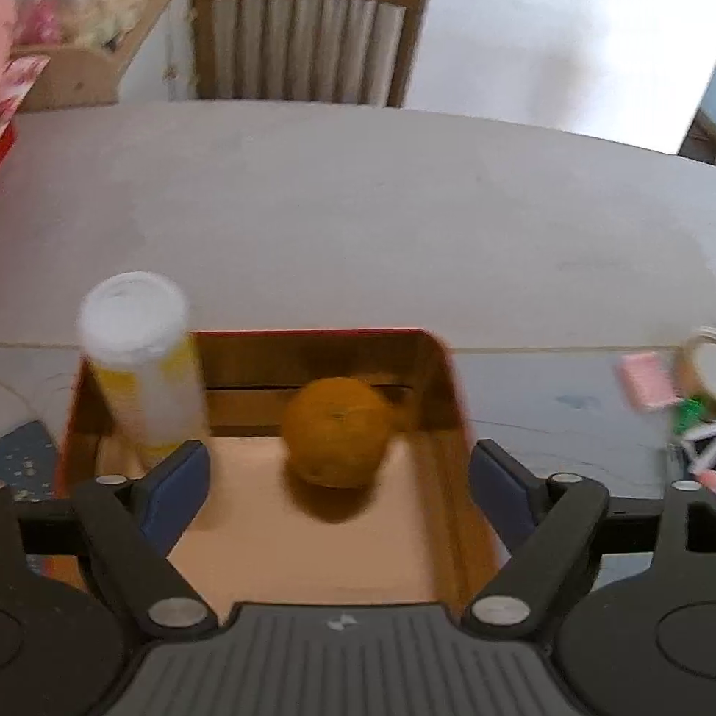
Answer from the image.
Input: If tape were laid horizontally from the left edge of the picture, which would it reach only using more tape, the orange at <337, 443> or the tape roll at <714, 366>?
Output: The tape roll.
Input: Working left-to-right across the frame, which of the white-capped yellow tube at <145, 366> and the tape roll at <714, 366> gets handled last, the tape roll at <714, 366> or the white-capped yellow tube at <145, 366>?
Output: The tape roll.
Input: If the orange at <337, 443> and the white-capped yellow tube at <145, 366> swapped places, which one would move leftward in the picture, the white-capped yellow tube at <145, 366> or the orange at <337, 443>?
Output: The orange.
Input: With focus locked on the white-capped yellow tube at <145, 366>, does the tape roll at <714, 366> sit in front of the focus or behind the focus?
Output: Behind the focus.
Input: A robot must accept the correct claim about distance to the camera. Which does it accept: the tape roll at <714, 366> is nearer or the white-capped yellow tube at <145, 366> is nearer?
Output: The white-capped yellow tube is nearer.
